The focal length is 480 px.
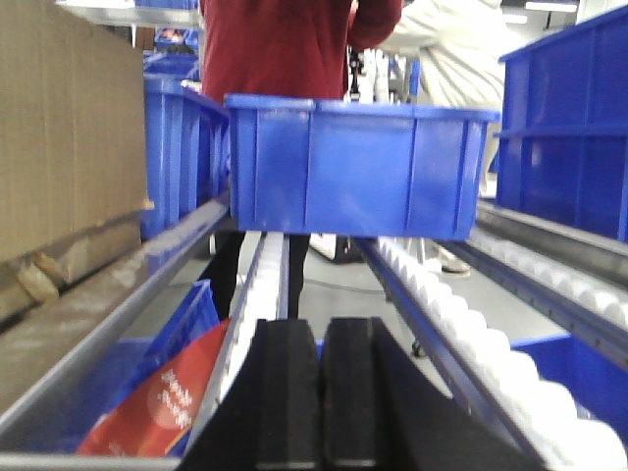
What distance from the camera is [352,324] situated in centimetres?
11.1

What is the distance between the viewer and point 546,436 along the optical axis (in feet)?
0.777

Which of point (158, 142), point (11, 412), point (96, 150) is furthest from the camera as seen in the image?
point (158, 142)

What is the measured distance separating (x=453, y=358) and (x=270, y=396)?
27.6cm

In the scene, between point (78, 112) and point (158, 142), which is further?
point (158, 142)

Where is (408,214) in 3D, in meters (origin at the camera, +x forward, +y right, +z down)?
(0.653, 0.127, -0.007)

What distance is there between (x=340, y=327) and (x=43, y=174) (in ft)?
0.906

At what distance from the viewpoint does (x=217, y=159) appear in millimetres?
814

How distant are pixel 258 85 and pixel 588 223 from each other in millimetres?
657

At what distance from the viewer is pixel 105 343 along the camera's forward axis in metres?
0.271

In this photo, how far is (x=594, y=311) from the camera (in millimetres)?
431

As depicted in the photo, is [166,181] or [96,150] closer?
[96,150]

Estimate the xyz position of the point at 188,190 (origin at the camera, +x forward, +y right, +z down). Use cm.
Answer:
(62.6, -16.1, -3.7)

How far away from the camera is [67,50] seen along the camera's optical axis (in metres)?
0.319

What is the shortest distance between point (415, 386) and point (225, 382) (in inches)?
8.70

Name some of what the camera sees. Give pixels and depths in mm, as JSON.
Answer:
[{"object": "blue bin", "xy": [357, 168], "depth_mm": 636}]

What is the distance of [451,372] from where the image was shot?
33.2 cm

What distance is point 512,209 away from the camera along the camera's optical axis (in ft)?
3.126
